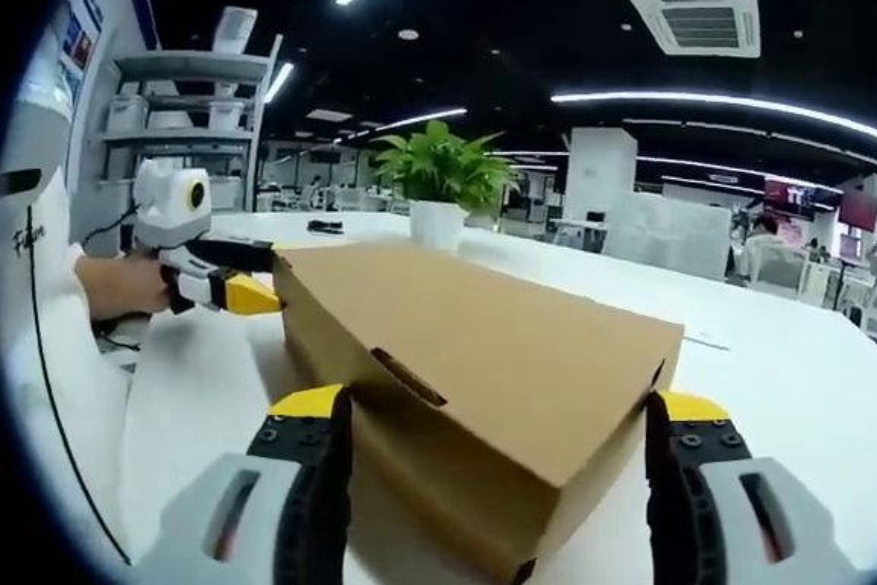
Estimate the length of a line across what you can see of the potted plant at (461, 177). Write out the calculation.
Actual size ≈ 28.1 cm
Edge pixels: (405, 197), (509, 161)
Size in pixels = √((509 - 405)² + (197 - 161)²) = 110 px
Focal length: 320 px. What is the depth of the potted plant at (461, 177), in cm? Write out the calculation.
Distance from the camera = focal length × actual size / size in pixels = 320 × 28.1 / 110 = 81.7 cm
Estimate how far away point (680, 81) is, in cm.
267.4
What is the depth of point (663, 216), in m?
1.005
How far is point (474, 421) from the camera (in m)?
0.076
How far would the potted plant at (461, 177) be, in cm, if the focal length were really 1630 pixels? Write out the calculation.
Distance from the camera = focal length × actual size / size in pixels = 1630 × 28.1 / 110 = 416.4 cm
